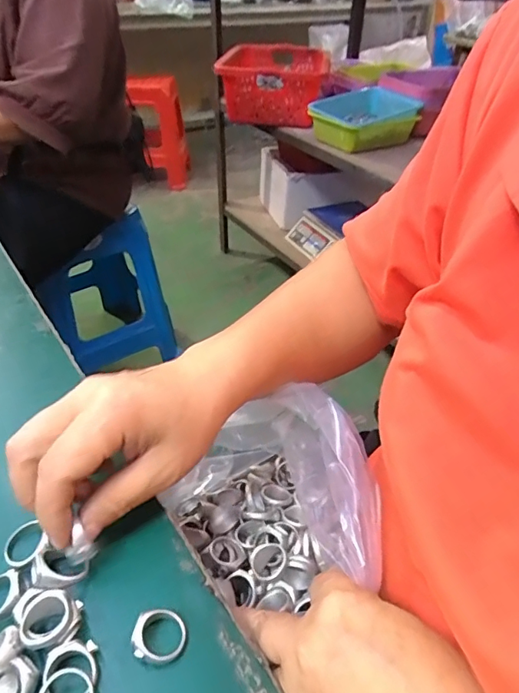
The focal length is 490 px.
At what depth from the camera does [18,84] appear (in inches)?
29.95

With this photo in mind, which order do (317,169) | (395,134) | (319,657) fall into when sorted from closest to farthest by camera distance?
(319,657), (395,134), (317,169)

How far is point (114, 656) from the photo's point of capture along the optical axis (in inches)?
8.66

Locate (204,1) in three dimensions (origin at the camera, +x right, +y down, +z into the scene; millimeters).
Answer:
(-210, -1314, 1853)

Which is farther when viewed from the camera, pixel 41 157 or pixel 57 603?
pixel 41 157

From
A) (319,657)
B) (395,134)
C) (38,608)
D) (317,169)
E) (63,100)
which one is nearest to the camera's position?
(319,657)

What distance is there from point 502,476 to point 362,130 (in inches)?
42.56

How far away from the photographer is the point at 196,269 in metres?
1.871

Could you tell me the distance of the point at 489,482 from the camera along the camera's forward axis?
7.83 inches

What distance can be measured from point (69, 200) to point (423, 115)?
858mm

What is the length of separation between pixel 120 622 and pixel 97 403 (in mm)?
105

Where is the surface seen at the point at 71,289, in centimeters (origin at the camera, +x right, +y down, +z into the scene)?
(-58.8, -17.9, 152.1)

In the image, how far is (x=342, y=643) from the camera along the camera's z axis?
0.630 feet

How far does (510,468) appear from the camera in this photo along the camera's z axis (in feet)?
0.645

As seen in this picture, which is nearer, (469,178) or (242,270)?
(469,178)

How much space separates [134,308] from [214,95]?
140.0 cm

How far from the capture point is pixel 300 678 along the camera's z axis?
199 mm

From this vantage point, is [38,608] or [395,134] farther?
[395,134]

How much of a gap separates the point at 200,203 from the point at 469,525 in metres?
2.063

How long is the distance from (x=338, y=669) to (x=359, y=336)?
0.723ft

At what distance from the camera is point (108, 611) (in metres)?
0.236

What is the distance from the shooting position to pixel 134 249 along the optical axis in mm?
1184

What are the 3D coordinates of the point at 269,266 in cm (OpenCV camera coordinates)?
(3.6, -29.8, 180.4)
